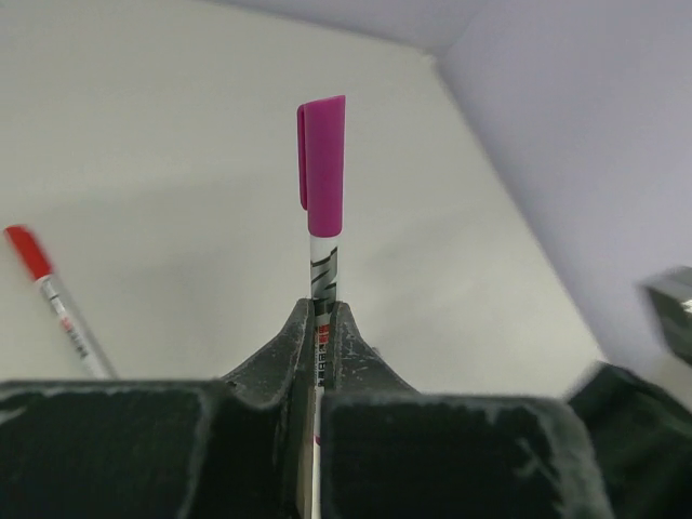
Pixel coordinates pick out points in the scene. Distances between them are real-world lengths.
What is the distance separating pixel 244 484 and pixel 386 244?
0.431 m

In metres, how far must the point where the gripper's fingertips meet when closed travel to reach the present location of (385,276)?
0.307

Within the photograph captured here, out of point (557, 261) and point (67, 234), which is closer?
point (67, 234)

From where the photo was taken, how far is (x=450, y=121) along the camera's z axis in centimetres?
69.0

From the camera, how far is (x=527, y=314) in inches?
21.95

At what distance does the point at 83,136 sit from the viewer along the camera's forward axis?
1.137 ft

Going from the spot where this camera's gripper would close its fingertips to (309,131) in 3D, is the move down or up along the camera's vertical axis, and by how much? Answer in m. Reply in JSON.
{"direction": "up", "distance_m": 0.055}

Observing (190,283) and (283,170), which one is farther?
(283,170)

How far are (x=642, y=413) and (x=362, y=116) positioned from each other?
47.7cm

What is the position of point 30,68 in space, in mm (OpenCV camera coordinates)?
(-262, -162, 349)

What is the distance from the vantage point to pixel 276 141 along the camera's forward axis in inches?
18.12

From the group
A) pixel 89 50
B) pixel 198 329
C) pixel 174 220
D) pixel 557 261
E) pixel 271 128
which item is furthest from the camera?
pixel 557 261

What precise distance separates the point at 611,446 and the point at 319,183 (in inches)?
6.69

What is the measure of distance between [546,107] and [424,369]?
0.481 m

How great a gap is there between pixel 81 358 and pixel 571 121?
0.682m

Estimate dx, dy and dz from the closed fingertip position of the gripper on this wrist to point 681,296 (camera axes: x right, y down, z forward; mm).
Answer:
(153, -3, 42)

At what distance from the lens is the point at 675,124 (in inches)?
21.14

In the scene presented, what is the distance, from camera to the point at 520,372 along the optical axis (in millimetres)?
497

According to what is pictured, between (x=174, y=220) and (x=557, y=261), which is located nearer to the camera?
(x=174, y=220)

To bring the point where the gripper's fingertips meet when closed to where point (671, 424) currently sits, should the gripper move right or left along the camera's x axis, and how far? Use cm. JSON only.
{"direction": "right", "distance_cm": 13.1}

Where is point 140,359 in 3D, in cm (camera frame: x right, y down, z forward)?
(-14.3, 6.8, 29.3)

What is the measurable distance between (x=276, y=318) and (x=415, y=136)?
375 millimetres

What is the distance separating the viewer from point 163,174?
1.212ft

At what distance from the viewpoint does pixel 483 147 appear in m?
0.749

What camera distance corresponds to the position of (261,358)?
94 millimetres

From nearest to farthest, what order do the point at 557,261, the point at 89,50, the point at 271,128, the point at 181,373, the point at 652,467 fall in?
the point at 652,467
the point at 181,373
the point at 89,50
the point at 271,128
the point at 557,261

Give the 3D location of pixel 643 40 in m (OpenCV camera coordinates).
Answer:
(0.392, -0.291, 0.549)
